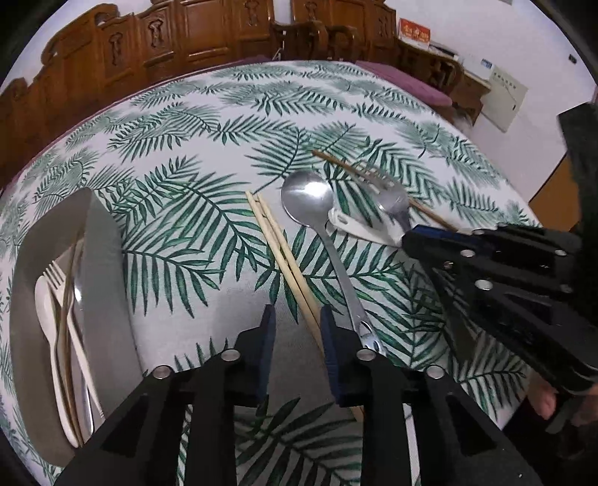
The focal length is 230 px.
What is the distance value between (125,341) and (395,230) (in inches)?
8.83

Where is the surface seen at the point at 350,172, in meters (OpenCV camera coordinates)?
(0.052, -0.082, 0.218)

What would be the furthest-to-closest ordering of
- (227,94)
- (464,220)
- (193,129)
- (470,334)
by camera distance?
(227,94) > (193,129) > (464,220) > (470,334)

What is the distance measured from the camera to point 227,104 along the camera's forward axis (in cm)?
29.5

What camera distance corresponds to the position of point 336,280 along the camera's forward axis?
0.520 feet

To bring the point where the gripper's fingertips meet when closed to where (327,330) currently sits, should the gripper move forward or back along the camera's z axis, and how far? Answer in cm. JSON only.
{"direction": "back", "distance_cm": 3.2}

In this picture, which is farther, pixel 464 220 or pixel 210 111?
pixel 210 111

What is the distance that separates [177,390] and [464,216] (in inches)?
11.08

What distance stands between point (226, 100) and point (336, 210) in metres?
0.294

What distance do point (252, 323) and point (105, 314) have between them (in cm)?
9.8

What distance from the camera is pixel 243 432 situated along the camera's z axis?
0.103m

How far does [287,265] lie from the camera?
0.526 ft

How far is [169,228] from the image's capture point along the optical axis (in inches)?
6.72

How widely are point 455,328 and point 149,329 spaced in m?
0.227

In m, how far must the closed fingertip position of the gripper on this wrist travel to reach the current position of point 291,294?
0.023

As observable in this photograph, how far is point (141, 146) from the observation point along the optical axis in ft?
0.782

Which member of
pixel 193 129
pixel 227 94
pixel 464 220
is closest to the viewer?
pixel 464 220

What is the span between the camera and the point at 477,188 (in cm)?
23.5

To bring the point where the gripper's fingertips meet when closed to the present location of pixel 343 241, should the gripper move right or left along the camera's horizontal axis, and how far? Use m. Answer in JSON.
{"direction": "right", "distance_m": 0.035}

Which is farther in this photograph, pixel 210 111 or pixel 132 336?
pixel 210 111

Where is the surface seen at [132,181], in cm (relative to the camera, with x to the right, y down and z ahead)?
(-18.9, -8.3, 20.2)

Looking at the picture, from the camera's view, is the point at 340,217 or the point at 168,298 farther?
the point at 340,217

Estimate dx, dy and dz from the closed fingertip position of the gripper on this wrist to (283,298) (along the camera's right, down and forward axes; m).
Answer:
(-0.010, -0.006, 0.019)

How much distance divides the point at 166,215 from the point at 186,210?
0.020 m

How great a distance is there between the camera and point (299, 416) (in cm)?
11.2

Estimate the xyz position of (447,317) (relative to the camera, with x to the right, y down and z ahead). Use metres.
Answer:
(0.116, 0.049, 0.147)

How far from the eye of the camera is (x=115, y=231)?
0.498 feet
